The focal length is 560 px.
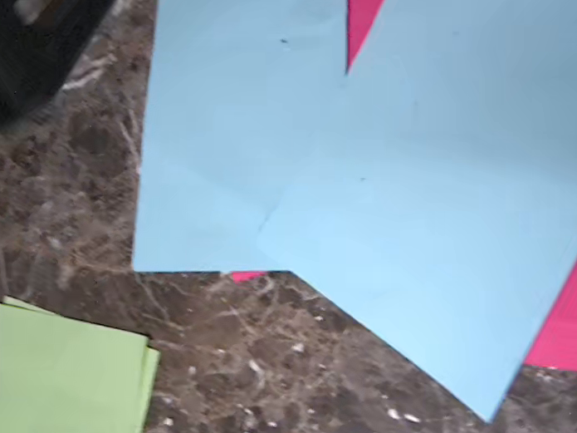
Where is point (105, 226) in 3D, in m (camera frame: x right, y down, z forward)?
(-0.121, 0.005, 0.389)

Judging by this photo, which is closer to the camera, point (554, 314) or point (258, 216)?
point (554, 314)

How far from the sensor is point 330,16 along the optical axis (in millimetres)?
323

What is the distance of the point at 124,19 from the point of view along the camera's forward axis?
1.344ft

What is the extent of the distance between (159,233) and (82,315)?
0.077m

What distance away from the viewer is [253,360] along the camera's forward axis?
1.047ft

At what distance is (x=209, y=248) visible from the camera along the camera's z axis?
343mm

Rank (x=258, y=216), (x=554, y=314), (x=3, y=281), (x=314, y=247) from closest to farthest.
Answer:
(x=554, y=314) < (x=314, y=247) < (x=258, y=216) < (x=3, y=281)

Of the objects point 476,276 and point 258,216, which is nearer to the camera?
point 476,276

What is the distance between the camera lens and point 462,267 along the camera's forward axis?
26.7 cm

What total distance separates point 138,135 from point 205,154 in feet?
0.199

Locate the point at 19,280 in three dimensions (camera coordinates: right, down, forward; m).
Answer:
(-0.190, 0.040, 0.422)

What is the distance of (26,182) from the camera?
436 millimetres

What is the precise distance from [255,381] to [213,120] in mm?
148

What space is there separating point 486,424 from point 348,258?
0.098 meters

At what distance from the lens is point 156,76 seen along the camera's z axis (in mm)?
385

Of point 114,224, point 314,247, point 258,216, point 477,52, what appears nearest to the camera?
point 477,52

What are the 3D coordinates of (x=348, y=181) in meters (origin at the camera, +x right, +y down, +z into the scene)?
(0.033, -0.018, 0.303)

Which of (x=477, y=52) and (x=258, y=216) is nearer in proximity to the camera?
(x=477, y=52)

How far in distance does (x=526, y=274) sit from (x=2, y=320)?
0.357 m

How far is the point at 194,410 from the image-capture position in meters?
0.334

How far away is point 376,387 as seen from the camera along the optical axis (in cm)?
28.2
